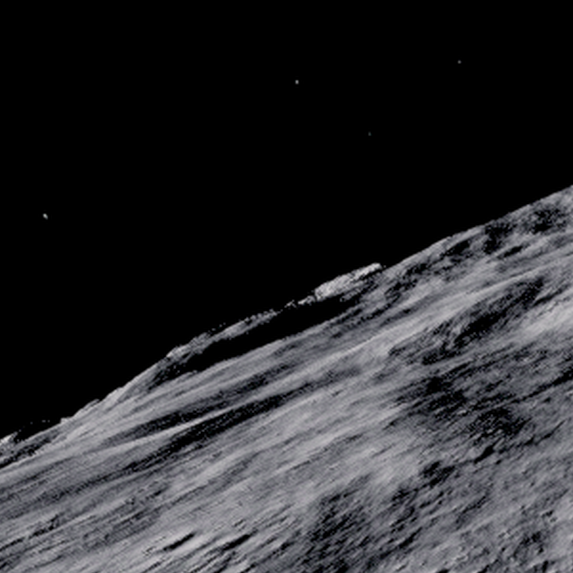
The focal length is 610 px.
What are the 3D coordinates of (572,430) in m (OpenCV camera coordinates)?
(7.76, 4.11, 18.10)

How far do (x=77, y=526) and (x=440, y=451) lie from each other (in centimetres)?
1838

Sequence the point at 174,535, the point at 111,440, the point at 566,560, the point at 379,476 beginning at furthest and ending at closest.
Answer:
1. the point at 111,440
2. the point at 174,535
3. the point at 379,476
4. the point at 566,560

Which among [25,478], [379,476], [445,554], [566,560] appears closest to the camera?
[566,560]

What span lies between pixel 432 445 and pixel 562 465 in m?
5.64

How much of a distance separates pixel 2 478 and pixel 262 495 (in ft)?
173

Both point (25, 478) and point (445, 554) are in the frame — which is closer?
point (445, 554)

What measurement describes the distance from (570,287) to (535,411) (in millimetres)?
28541

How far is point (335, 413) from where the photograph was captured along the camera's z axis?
108ft

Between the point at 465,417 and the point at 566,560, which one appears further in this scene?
the point at 465,417

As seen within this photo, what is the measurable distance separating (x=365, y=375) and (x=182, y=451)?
1467 cm

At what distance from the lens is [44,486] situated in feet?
144

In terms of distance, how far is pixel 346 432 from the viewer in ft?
89.7

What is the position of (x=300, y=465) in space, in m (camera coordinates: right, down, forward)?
(0.41, 7.27, 24.53)

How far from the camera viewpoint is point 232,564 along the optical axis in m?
16.3

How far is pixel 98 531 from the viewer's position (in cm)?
2579

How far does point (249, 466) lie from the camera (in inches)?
1083

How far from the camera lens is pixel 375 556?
13787mm

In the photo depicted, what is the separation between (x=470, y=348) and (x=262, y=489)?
23.0 meters

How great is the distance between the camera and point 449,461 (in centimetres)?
1877

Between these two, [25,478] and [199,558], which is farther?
[25,478]

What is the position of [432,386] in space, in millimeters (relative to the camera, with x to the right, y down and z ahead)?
(6948, 5124, 31291)

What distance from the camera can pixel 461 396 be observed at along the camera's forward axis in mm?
26878
